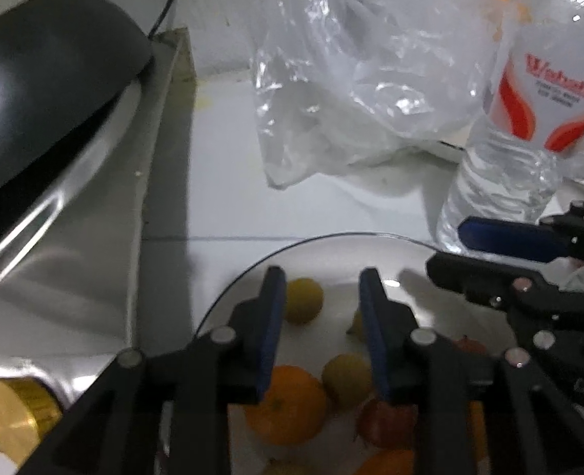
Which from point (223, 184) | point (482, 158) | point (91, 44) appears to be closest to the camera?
point (482, 158)

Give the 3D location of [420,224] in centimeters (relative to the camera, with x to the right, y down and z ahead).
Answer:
(9.6, -0.8, 22.3)

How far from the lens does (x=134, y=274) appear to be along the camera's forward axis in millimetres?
119

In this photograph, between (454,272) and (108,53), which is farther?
(108,53)

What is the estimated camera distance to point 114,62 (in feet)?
0.609

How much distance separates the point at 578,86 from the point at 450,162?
0.182 metres

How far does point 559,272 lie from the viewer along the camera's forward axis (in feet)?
0.602

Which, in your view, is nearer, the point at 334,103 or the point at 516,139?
the point at 516,139

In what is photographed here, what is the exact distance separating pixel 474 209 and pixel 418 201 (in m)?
0.078

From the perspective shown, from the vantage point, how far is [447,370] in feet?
0.215

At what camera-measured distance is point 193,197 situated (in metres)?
0.251

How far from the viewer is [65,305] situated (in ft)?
0.363

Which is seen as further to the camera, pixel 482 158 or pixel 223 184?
pixel 223 184

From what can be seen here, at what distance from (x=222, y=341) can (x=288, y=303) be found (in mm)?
89

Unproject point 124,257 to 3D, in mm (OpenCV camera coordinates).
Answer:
(-73, 11, 123)

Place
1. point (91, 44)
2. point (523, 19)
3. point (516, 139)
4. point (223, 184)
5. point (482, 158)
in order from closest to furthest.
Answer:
point (523, 19), point (516, 139), point (482, 158), point (91, 44), point (223, 184)

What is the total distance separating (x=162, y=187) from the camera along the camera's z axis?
25.9 cm

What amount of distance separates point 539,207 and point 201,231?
0.231 metres

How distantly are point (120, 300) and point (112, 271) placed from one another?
0.015 meters

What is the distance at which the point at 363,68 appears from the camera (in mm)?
157

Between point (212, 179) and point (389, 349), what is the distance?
0.222m

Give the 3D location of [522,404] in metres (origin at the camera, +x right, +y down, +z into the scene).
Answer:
(0.050, 0.041, 0.050)

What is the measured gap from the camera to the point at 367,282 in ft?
0.363
